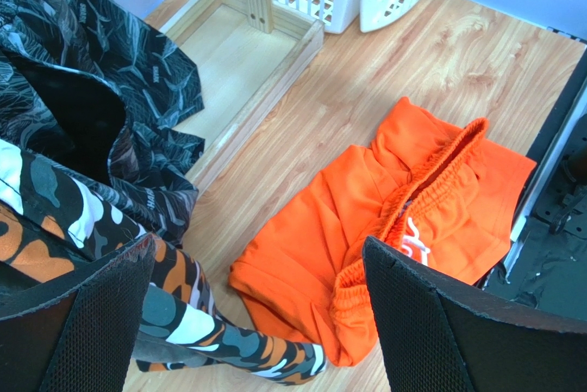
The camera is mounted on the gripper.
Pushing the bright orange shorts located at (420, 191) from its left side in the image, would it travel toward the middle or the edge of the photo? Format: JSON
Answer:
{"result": "the edge"}
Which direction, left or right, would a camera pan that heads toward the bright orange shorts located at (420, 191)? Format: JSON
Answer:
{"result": "right"}
